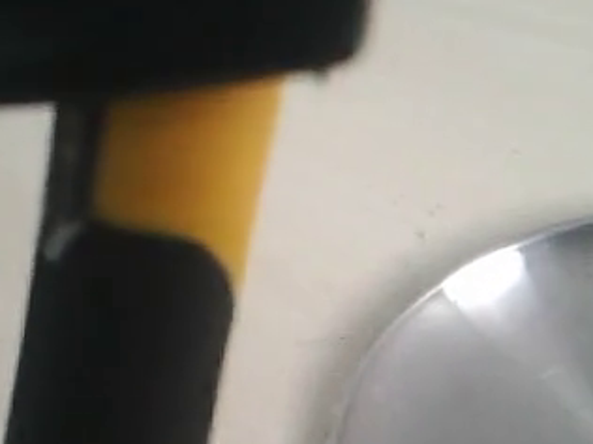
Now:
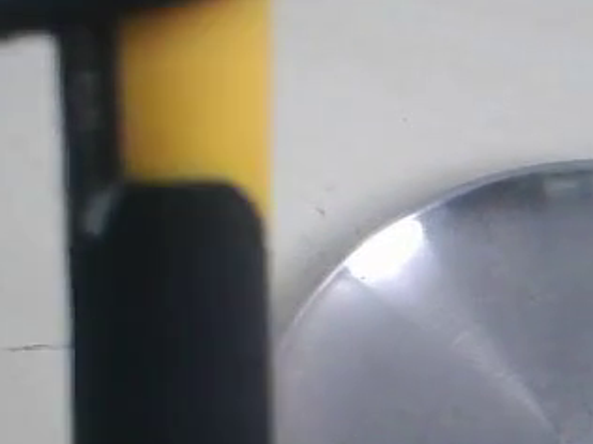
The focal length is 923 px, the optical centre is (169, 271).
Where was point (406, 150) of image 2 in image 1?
[514, 183]
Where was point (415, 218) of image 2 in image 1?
[517, 249]
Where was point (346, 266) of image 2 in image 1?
[441, 289]
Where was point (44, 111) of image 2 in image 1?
hidden
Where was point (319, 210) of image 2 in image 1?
[420, 233]
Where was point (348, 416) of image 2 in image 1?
[427, 434]
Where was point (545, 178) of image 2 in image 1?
out of view
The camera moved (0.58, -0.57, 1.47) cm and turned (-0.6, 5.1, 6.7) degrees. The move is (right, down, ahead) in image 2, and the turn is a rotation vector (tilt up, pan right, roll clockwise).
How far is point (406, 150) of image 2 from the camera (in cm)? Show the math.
In image 1: (514, 183)
Lens distortion: small
Without the rotation = (514, 183) rotated by (0.6, -5.1, -6.7) degrees = (411, 142)
Disparity in y = 142 − 150 = -8 px, too small to triangulate
Estimated depth ≈ 39.8 cm
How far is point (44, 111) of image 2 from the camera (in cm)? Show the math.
In image 1: hidden, so can't triangulate
Estimated depth ≈ 55.2 cm
